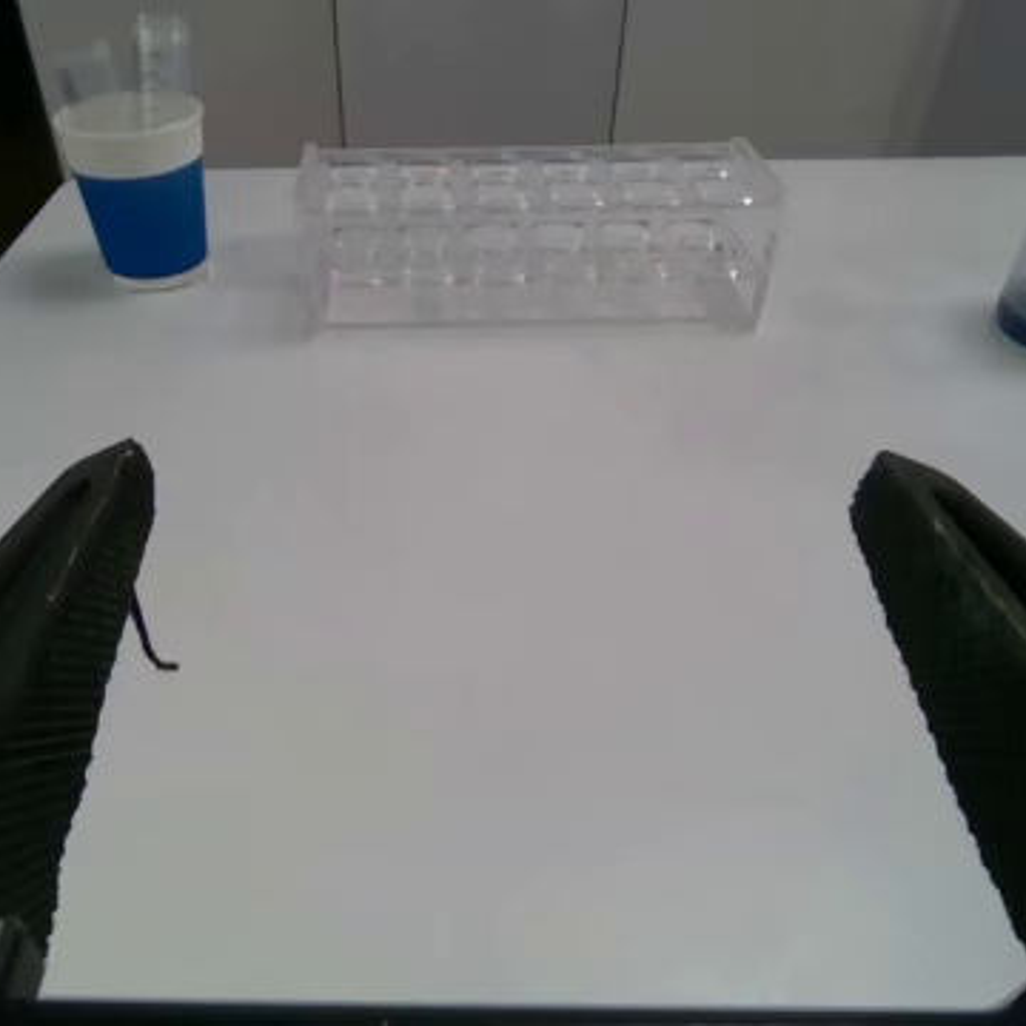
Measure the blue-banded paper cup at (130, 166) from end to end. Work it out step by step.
True size ~ 10.1 cm
Edges: (127, 92), (136, 285)
Size in the image = sqrt((136 - 127)**2 + (285 - 92)**2) = 193 px
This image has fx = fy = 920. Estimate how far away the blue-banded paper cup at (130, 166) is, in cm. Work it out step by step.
Distance from the camera = focal length * true size / size in the image = 920 * 10.1 / 193 = 48.1 cm
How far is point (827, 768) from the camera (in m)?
0.283
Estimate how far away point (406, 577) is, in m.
0.348
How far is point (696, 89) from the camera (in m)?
1.232
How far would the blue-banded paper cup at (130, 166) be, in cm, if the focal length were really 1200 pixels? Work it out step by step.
Distance from the camera = focal length * true size / size in the image = 1200 * 10.1 / 193 = 62.8 cm
